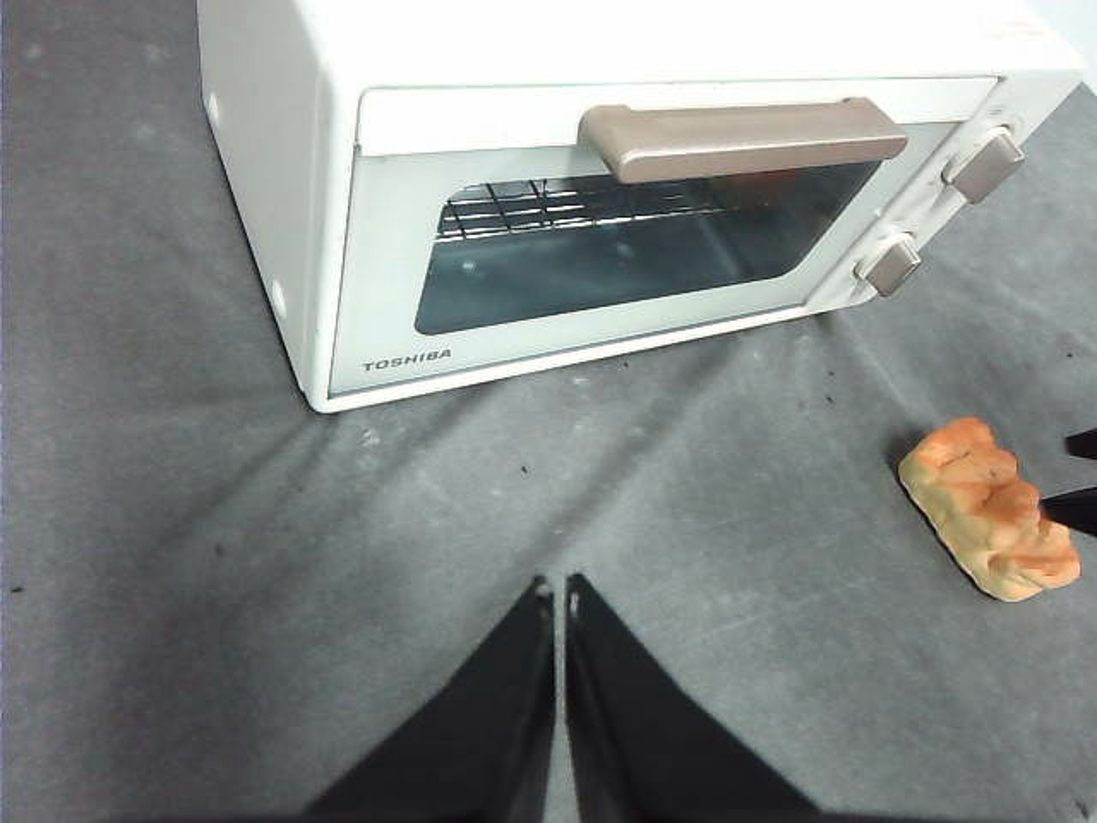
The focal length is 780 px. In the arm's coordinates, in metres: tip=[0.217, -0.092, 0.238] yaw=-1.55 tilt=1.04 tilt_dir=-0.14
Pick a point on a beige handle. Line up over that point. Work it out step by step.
Beige handle: pixel (746, 139)
Spot straight below the gripper: below the image
Error right in the image ~ 0.071 m
Error up in the image ~ 0.179 m
Image right, in the arm's axes = (cos(yaw), sin(yaw)) = (cos(-1.55), sin(-1.55)) = (0.021, -1.000)
Image up, in the arm's axes = (-sin(yaw), cos(yaw)) = (1.000, 0.021)
Move = error right * image right + error up * image up = 0.071 * (0.021, -1.000) + 0.179 * (1.000, 0.021) = (0.180, -0.067) m
New position = tip + move = (0.217, -0.092) + (0.180, -0.067) = (0.397, -0.159) m
Distance to move = sqrt(0.180**2 + (-0.067)**2) = 0.192 m
Lined up to begin with (within 0.02 m)? 0.192 >= 0.02, so no
